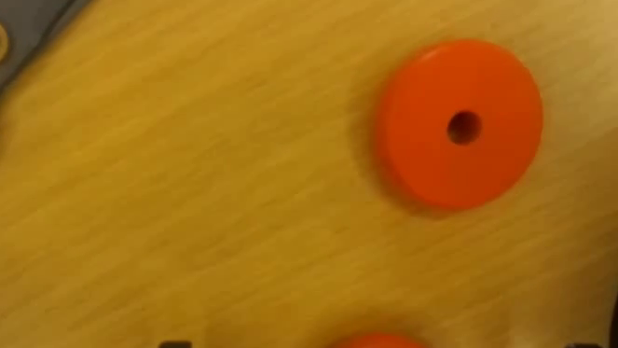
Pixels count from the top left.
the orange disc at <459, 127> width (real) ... 3.6 cm.
